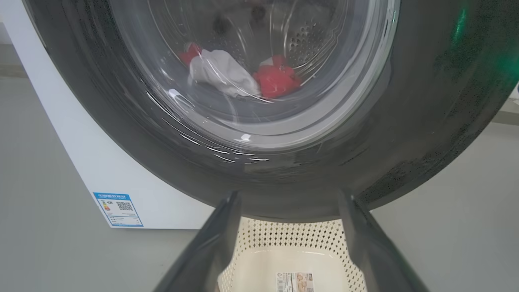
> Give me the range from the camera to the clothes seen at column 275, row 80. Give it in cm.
42.8 centimeters
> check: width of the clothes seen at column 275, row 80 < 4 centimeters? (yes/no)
no
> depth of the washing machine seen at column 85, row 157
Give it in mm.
411 millimeters
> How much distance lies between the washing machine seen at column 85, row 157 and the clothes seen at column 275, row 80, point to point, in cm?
35.6 centimeters
